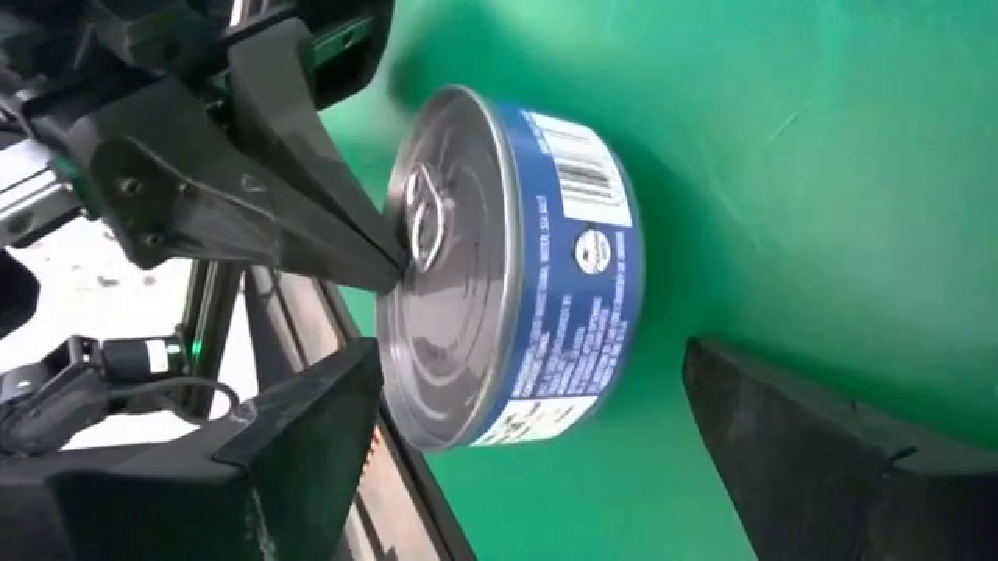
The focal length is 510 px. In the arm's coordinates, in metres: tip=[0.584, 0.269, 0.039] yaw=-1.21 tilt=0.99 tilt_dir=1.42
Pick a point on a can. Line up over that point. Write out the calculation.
Can: at (515, 265)
Spot straight below the gripper: (544, 362)
Offset right in the picture ≈ 0.006 m (as if seen from straight overhead; perspective puts the point's pixel left of the landing spot)
Offset up in the picture ≈ 0.020 m
Picture right, in the arm's axes = (cos(yaw), sin(yaw)) = (cos(-1.21), sin(-1.21)) = (0.353, -0.936)
Picture up, in the arm's axes = (-sin(yaw), cos(yaw)) = (0.936, 0.353)
Move = offset right * picture right + offset up * picture up = 0.006 * (0.353, -0.936) + 0.020 * (0.936, 0.353) = (0.021, 0.001) m
Goal = tip + move = (0.584, 0.269) + (0.021, 0.001) = (0.605, 0.270) m
Distance to move = sqrt(0.021^2 + 0.001^2) = 0.021 m
Lined up before the move (within 0.02 m)? 0.021 >= 0.02, so no
